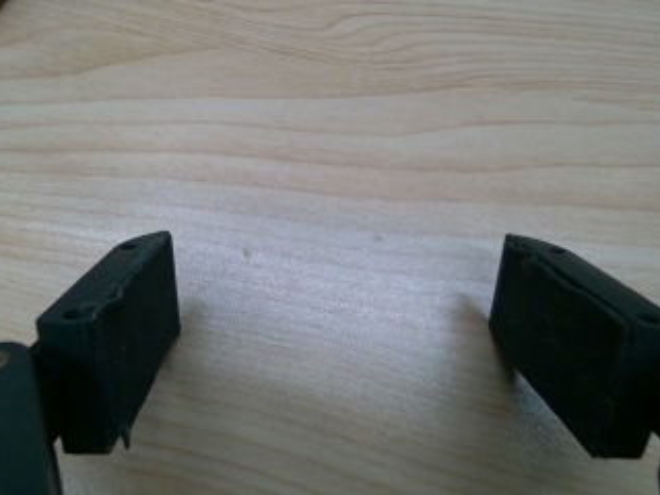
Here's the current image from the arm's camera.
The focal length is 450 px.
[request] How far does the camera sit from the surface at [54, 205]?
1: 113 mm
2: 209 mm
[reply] 1
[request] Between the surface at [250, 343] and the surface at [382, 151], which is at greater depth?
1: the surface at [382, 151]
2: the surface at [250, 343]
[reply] 1
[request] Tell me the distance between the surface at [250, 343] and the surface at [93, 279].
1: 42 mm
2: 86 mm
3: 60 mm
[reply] 1
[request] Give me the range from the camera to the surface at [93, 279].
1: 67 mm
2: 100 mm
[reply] 1
